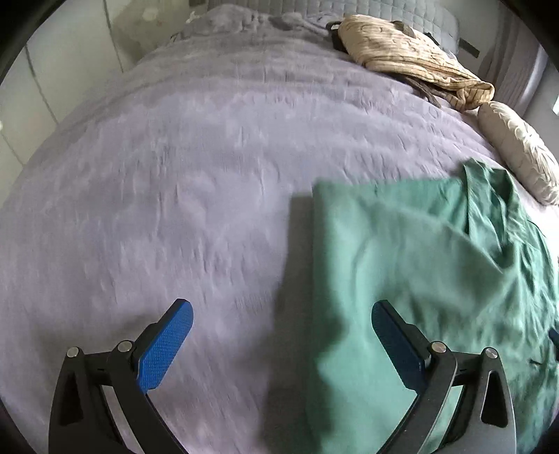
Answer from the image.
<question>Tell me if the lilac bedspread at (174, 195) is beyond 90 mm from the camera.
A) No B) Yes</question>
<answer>B</answer>
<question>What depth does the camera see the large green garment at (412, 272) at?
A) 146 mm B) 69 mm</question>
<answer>A</answer>
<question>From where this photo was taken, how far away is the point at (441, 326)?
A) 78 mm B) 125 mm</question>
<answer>B</answer>
